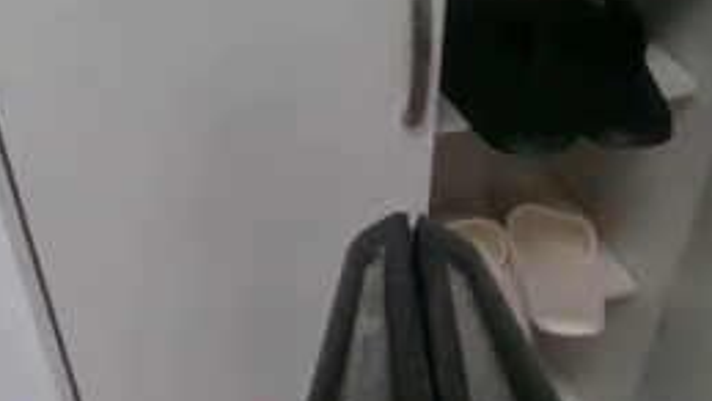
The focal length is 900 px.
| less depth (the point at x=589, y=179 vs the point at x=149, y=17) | point at x=149, y=17 |
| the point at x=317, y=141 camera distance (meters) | 0.465 |
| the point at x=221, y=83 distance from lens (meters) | 0.430 |
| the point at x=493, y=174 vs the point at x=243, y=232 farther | point at x=493, y=174 |
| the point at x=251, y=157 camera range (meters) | 0.457 |
